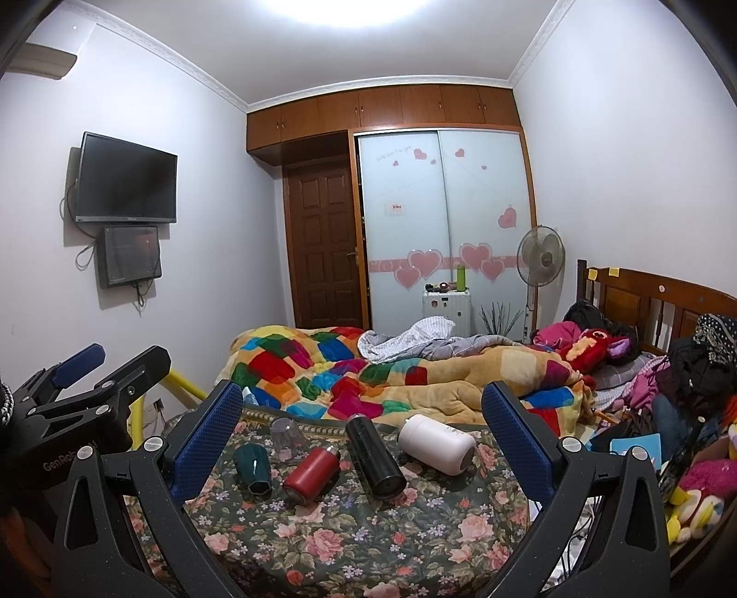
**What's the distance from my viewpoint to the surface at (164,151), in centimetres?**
About 125.7 cm.

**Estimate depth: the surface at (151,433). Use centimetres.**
About 112.7 cm.

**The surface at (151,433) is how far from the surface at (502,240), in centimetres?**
About 281.4 cm.

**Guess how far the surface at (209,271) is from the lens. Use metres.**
About 1.845 m.

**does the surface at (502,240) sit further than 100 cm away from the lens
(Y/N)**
Y.

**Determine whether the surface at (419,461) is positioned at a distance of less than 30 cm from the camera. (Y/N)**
N.

